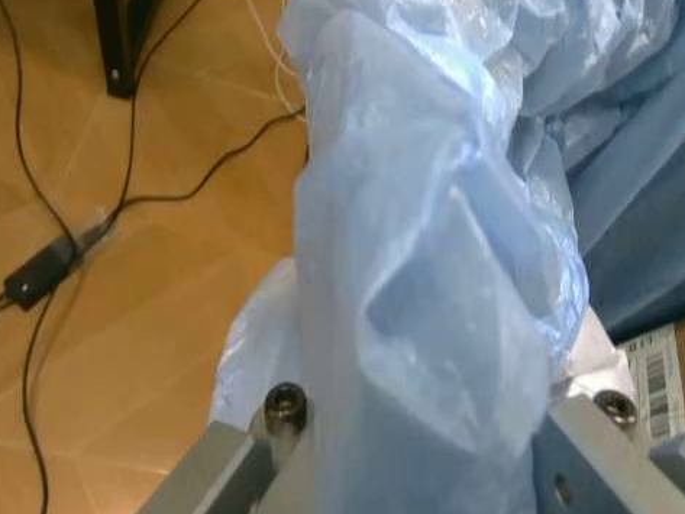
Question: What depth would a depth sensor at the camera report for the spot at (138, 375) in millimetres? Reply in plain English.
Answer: The depth of the spot at (138, 375) is 927 mm.

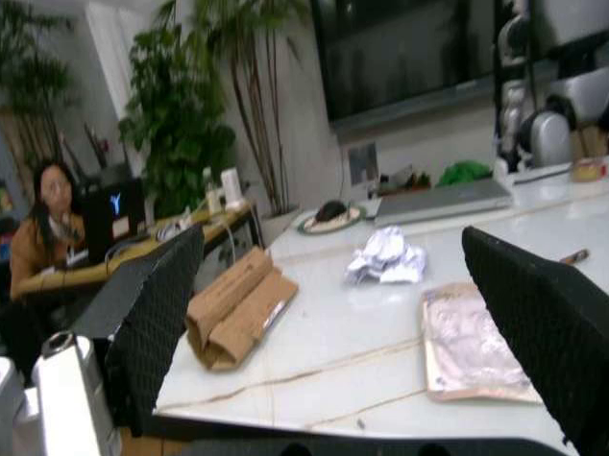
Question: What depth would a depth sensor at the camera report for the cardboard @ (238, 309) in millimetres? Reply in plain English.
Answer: The depth of the cardboard @ (238, 309) is 511 mm.

